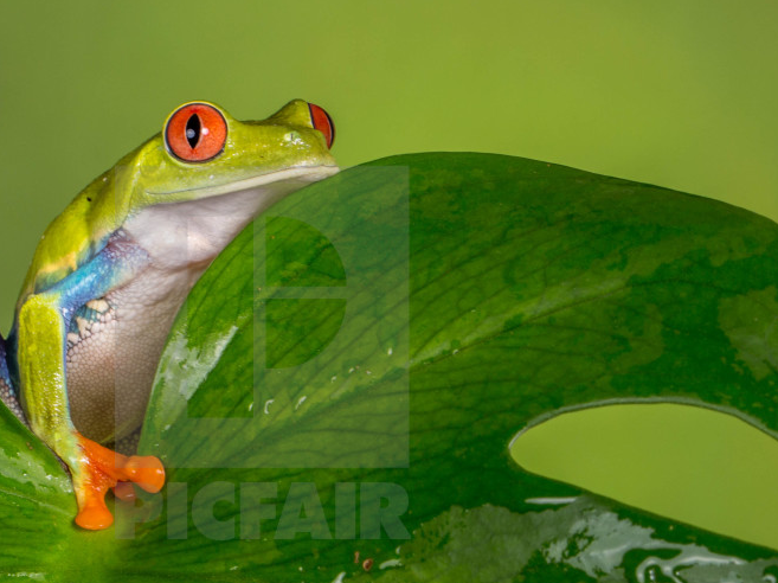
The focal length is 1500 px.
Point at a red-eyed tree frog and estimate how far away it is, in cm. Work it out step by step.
Pixel: (123, 283)
Edge pixels: (20, 418), (295, 101)
Apparent size = √((295 - 20)² + (418 - 101)²) = 420 px
True size ≈ 3.3 cm
Distance = focal length · true size / apparent size = 1500 · 3.3 / 420 = 11.8 cm
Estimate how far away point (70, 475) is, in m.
0.10
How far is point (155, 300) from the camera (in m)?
0.12
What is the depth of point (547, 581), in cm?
8.5
